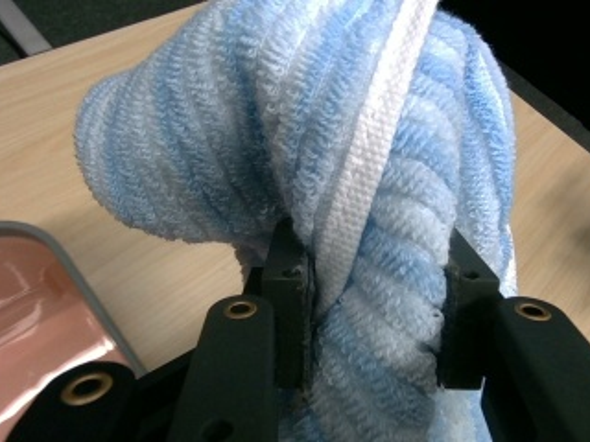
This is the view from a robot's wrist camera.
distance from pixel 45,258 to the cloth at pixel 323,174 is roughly 0.234 m
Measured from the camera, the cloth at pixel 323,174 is 0.078 m away.
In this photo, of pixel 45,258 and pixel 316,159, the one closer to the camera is pixel 316,159.
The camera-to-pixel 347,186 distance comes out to 0.076 m.
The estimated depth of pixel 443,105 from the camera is 0.080 m.
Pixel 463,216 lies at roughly 0.094 m from the camera.
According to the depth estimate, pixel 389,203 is 0.077 m from the camera.
